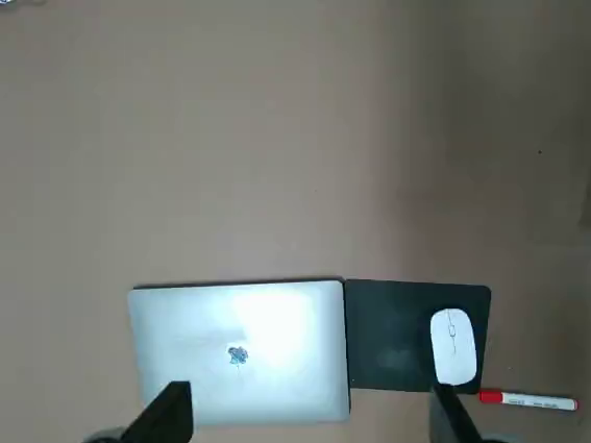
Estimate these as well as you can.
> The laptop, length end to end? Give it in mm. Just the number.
301
